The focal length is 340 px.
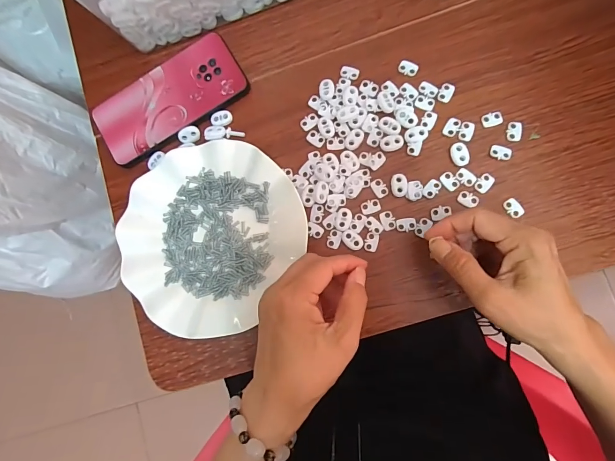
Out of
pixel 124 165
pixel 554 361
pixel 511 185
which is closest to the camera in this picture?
pixel 554 361

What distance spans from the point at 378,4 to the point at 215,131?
8.54 inches

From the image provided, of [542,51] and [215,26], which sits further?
[215,26]

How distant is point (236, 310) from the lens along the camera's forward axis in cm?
31.9

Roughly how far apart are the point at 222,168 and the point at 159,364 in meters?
0.212

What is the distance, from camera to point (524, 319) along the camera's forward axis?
0.235m

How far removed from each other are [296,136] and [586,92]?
282 mm

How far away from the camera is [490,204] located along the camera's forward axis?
0.321 meters

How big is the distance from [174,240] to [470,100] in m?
0.330

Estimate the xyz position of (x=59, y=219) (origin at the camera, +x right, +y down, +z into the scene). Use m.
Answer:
(-0.420, -0.019, 0.571)

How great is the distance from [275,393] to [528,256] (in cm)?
20.0

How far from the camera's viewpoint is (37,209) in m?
0.535

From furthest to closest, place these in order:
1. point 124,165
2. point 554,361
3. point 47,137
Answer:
point 47,137
point 124,165
point 554,361

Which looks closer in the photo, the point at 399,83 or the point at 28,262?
the point at 399,83

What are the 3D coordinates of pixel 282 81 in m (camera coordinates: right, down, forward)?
(-0.027, -0.159, 0.362)

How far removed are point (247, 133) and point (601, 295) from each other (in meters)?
0.884

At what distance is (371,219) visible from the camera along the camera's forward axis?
13.08 inches

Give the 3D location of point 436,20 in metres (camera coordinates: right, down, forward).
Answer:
(0.132, -0.216, 0.349)

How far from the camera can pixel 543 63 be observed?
335 mm

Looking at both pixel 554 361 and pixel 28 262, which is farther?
pixel 28 262

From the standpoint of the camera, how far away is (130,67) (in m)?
0.391

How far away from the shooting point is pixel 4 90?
52.6 cm

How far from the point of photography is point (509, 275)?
0.247 meters
